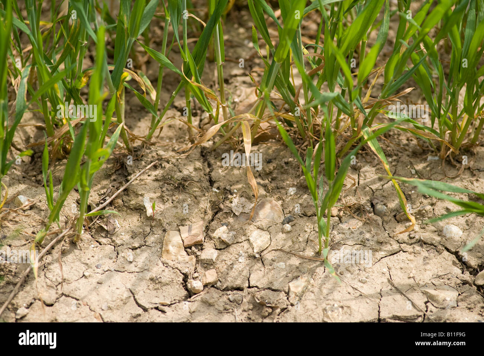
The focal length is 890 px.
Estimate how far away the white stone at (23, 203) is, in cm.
112.3
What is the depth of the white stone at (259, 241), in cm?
111.4
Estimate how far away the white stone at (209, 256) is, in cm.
110.0
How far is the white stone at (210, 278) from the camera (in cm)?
108.1
